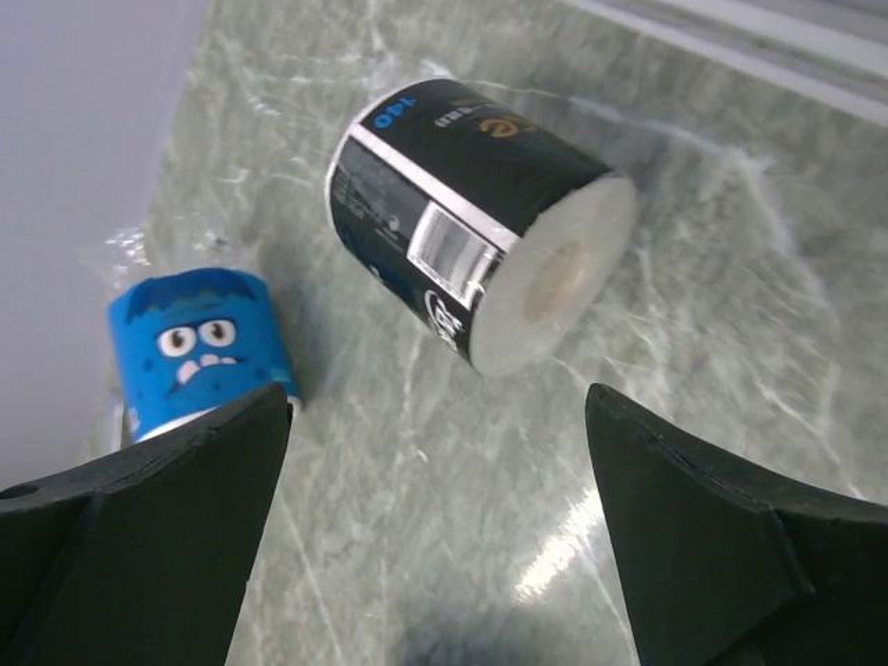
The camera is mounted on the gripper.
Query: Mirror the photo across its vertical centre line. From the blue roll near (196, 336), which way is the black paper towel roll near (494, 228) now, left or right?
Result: left
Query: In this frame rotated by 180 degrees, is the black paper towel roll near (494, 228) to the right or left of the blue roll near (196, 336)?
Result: left
